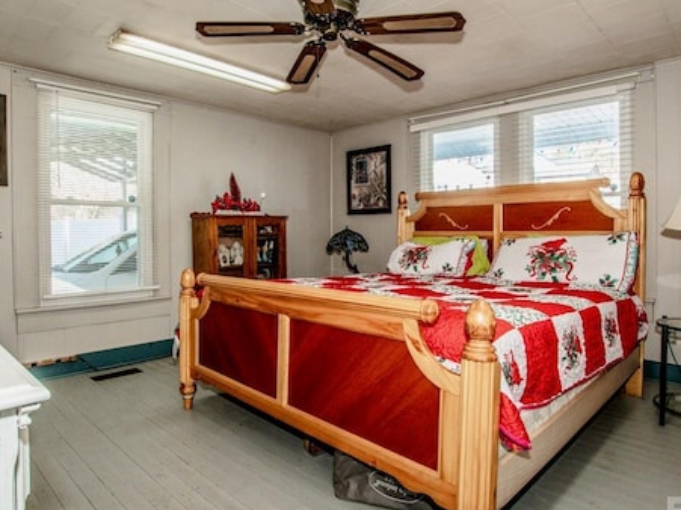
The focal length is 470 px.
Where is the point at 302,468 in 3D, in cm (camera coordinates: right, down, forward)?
(-18, 103, 224)

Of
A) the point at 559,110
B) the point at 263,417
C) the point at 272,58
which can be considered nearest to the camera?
the point at 263,417

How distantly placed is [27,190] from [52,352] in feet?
4.16

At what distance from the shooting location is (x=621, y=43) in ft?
10.3

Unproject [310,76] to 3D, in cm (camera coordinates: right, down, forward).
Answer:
(-17, -103, 271)

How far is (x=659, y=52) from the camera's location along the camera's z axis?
10.8 feet

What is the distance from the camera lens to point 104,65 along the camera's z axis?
351 cm

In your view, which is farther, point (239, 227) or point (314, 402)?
point (239, 227)

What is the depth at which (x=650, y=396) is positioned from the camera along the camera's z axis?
10.7 feet

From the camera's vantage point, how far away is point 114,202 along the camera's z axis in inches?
159

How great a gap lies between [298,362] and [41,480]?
1260 mm

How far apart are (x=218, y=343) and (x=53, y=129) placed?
2.32 metres

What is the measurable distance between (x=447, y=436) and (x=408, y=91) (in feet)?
10.7

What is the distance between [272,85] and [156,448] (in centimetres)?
273

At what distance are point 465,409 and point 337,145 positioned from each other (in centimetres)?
462

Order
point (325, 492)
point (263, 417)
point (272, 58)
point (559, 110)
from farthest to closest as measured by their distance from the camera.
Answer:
point (559, 110) > point (272, 58) > point (263, 417) > point (325, 492)

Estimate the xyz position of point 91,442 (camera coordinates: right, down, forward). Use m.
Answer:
(-1.33, 1.00, 2.48)

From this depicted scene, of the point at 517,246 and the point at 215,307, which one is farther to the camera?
the point at 517,246

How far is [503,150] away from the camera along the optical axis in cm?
426

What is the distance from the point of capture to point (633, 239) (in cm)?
320

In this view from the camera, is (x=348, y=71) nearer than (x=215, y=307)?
No

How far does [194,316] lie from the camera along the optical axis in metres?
3.02

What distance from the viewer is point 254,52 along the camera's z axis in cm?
323
